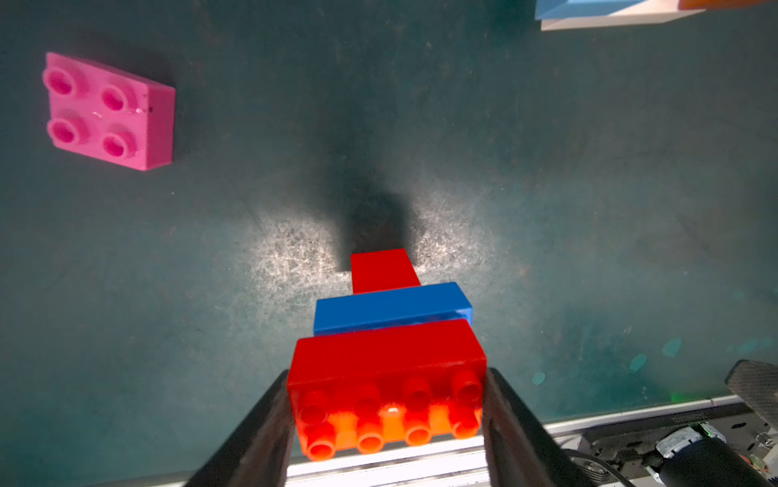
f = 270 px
Q: Which direction, right or left, gets the pink brick at pixel [112, 108] over to the blue brick at pixel [417, 305]?
A: Right
Q: Answer down or up: on screen, which way is the blue brick at pixel [417, 305] from the pink brick at pixel [112, 108]?
A: Down
Q: So if the arm pushes the gripper 30 millimetres forward, do the fingertips end up past the pink brick at pixel [112, 108] or not? True or false?
A: False
